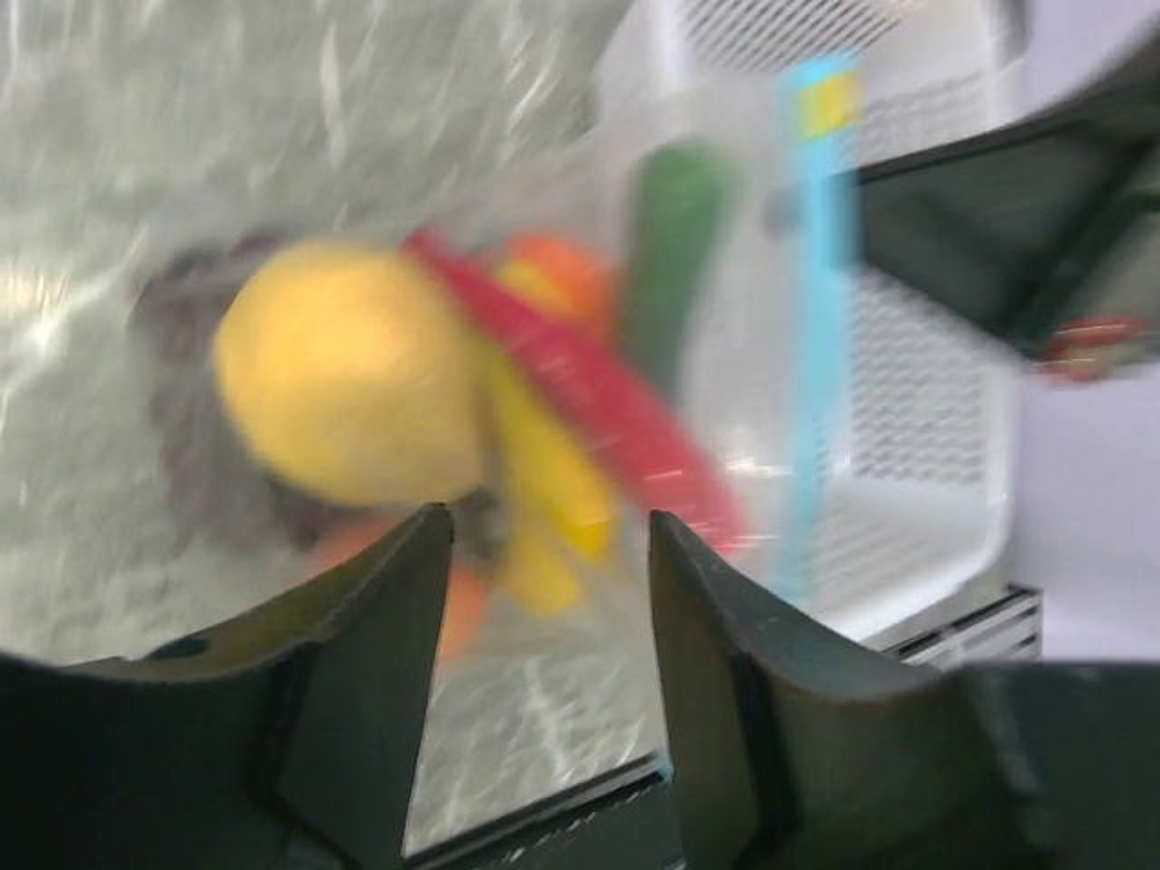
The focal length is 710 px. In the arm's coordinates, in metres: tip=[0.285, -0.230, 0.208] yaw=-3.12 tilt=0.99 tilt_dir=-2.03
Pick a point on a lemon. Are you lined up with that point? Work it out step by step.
Lemon: at (345, 376)
Where the gripper would land, going straight down: (403, 484)
Offset right in the image: about -0.016 m
Offset up in the image: about 0.032 m
Image right, in the arm's axes = (cos(yaw), sin(yaw)) = (cos(-3.12), sin(-3.12)) = (-1.000, -0.022)
Image up, in the arm's axes = (-sin(yaw), cos(yaw)) = (0.022, -1.000)
Move = offset right * image right + offset up * image up = -0.016 * (-1.000, -0.022) + 0.032 * (0.022, -1.000) = (0.017, -0.032) m
Target = tip + move = (0.285, -0.230) + (0.017, -0.032) = (0.302, -0.262) m
Length of the move = sqrt(0.017^2 + (-0.032)^2) = 0.036 m
Lined up (within 0.02 m)? 0.036 >= 0.02, so no
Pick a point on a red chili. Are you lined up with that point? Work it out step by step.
Red chili: at (638, 443)
Where the gripper would land, going straight down: (403, 484)
Offset right in the image: about 0.048 m
Offset up in the image: about 0.014 m
Image right, in the arm's axes = (cos(yaw), sin(yaw)) = (cos(-3.12), sin(-3.12)) = (-1.000, -0.022)
Image up, in the arm's axes = (-sin(yaw), cos(yaw)) = (0.022, -1.000)
Move = offset right * image right + offset up * image up = 0.048 * (-1.000, -0.022) + 0.014 * (0.022, -1.000) = (-0.048, -0.015) m
Target = tip + move = (0.285, -0.230) + (-0.048, -0.015) = (0.237, -0.245) m
Length of the move = sqrt((-0.048)^2 + (-0.015)^2) = 0.050 m
Lined up (within 0.02 m)? 0.050 >= 0.02, so no
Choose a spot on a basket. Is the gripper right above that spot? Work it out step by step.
Basket: at (916, 517)
Where the gripper would land, going straight down: (403, 484)
Offset right in the image: about 0.370 m
Offset up in the image: about -0.046 m
Image right, in the arm's axes = (cos(yaw), sin(yaw)) = (cos(-3.12), sin(-3.12)) = (-1.000, -0.022)
Image up, in the arm's axes = (-sin(yaw), cos(yaw)) = (0.022, -1.000)
Move = offset right * image right + offset up * image up = 0.370 * (-1.000, -0.022) + (-0.046) * (0.022, -1.000) = (-0.371, 0.038) m
Target = tip + move = (0.285, -0.230) + (-0.371, 0.038) = (-0.086, -0.192) m
Length of the move = sqrt((-0.371)^2 + 0.038^2) = 0.373 m
Lined up (within 0.02 m)? 0.373 >= 0.02, so no
